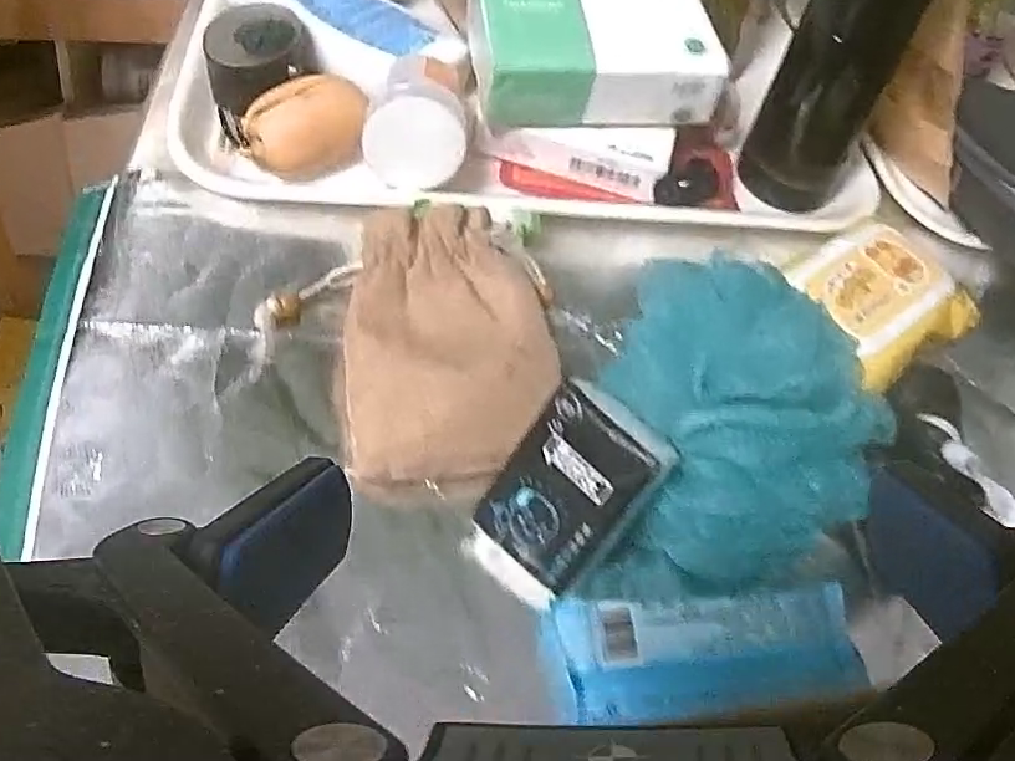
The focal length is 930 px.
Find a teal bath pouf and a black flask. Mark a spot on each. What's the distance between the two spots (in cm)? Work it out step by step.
Teal bath pouf: at (750, 415), depth ~ 33.6 cm
Black flask: at (850, 30), depth ~ 48.2 cm
Offset across the image ~ 19.9 cm
Depth offset = 48.2 - 33.6 = 14.6 cm
Total distance = sqrt(offset across the image**2 + depth offset**2) = sqrt(19.9**2 + 14.6**2) = 24.7 cm
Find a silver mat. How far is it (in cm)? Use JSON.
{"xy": [184, 353], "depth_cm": 38.6}
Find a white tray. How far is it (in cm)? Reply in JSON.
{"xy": [222, 167], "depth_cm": 45.9}
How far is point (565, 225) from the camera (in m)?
0.509
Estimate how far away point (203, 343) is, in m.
0.393
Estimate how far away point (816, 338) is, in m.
0.360
